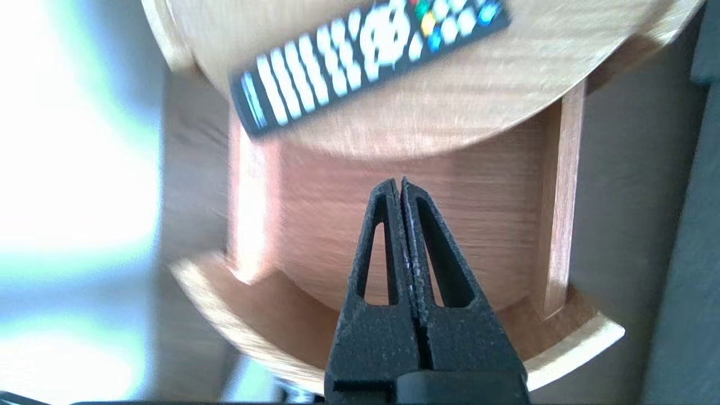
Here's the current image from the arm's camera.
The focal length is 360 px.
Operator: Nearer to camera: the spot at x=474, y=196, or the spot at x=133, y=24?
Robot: It's the spot at x=474, y=196.
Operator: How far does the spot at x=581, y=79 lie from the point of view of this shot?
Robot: 8.5 inches or so.
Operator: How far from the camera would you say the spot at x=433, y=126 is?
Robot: Around 9.5 inches.
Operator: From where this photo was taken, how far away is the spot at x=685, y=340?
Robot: It's 21.7 inches away.
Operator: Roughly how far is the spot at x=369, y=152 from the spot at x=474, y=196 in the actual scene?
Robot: I'd say 5.0 inches.
